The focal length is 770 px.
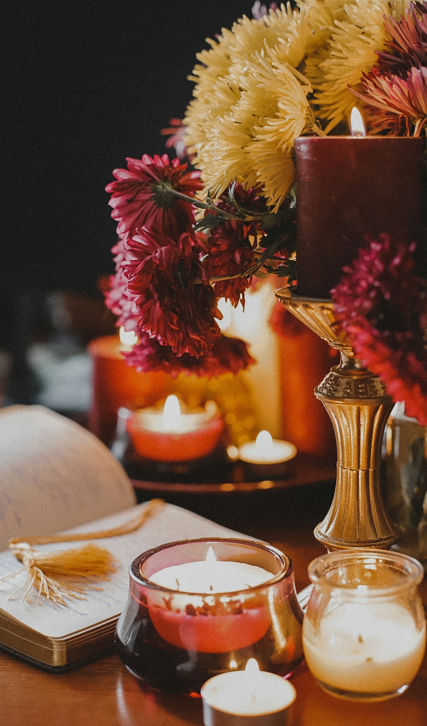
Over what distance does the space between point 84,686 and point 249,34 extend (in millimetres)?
444

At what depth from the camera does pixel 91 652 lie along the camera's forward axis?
51cm

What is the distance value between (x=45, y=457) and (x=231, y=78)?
39cm

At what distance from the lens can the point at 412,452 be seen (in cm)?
65

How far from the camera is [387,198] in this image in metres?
0.44

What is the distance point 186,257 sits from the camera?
47 centimetres

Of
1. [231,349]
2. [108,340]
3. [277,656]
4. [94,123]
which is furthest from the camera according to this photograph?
[94,123]

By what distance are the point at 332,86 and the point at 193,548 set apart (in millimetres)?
320

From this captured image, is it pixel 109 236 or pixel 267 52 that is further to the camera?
pixel 109 236

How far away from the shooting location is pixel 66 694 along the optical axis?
470mm

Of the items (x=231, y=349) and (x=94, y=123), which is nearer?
(x=231, y=349)

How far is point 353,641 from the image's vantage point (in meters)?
0.41

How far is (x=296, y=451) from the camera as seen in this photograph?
31.2 inches

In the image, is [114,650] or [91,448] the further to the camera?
[91,448]

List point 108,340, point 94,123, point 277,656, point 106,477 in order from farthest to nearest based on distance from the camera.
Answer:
point 94,123 > point 108,340 > point 106,477 > point 277,656

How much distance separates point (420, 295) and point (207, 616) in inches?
8.3

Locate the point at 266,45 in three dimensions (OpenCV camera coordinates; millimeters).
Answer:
(32, -193, 465)

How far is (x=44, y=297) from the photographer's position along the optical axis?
212cm

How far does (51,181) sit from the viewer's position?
1.96 m

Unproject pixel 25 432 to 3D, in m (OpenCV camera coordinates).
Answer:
(-0.19, 0.07, 0.76)

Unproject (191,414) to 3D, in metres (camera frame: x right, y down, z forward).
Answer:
(-0.02, 0.05, 0.82)

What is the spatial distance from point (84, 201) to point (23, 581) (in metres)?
1.50

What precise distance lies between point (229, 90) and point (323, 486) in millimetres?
403
